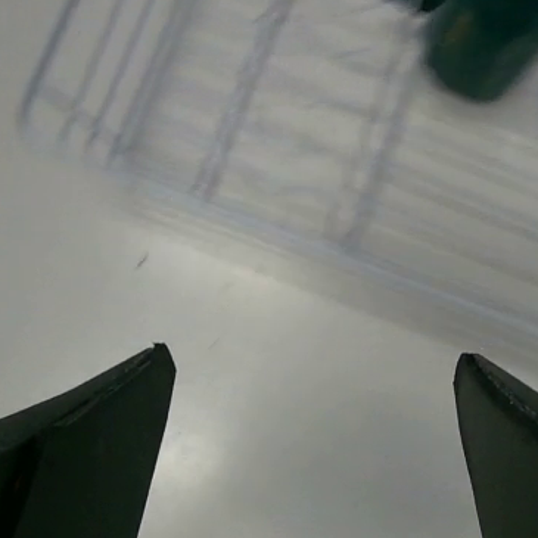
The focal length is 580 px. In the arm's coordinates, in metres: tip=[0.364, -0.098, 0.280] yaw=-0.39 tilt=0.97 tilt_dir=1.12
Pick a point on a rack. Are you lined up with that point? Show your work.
Rack: pixel (382, 202)
Where the gripper would land if it went straight down: (294, 350)
Offset right in the image: about 0.063 m
Offset up in the image: about 0.110 m
Image right, in the arm's axes = (cos(yaw), sin(yaw)) = (cos(-0.39), sin(-0.39)) = (0.925, -0.380)
Image up, in the arm's axes = (-sin(yaw), cos(yaw)) = (0.380, 0.925)
Move = offset right * image right + offset up * image up = 0.063 * (0.925, -0.380) + 0.110 * (0.380, 0.925) = (0.100, 0.078) m
Target = tip + move = (0.364, -0.098) + (0.100, 0.078) = (0.464, -0.020) m
Length of the move = sqrt(0.100^2 + 0.078^2) = 0.127 m
Lined up (within 0.02 m)? 0.127 >= 0.02, so no
